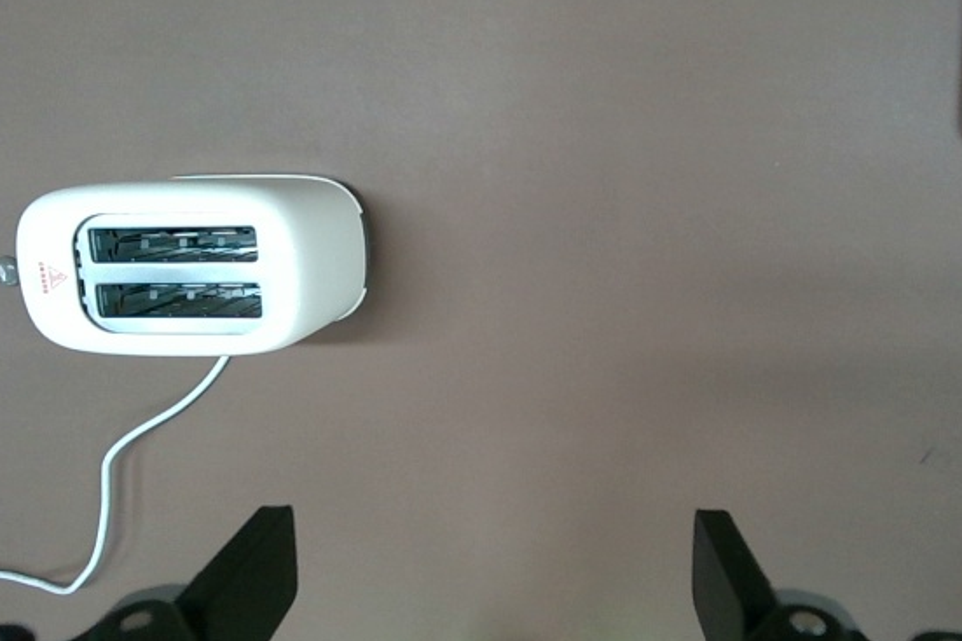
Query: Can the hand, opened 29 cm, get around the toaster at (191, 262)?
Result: yes
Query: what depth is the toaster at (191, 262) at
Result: Along the camera's viewing axis, the toaster at (191, 262) is 50.0 cm out.
